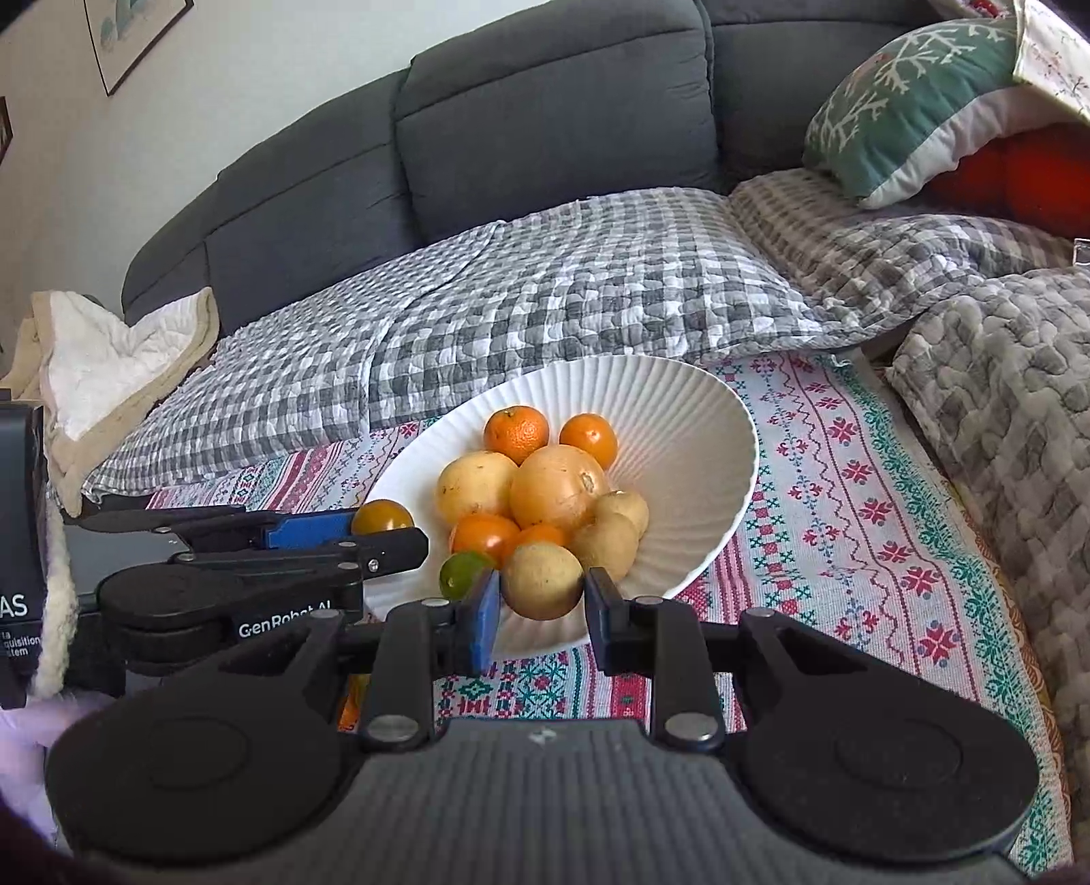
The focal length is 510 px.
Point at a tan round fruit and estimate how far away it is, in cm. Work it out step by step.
Pixel: (543, 578)
Edges: (542, 541), (542, 621)
Apparent size = 621 - 541 = 80 px
Actual size ≈ 2.3 cm
Distance = focal length × actual size / apparent size = 510 × 2.3 / 80 = 14.7 cm
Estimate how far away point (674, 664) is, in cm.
7.3
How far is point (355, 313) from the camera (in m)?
0.556
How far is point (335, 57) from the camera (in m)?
0.845
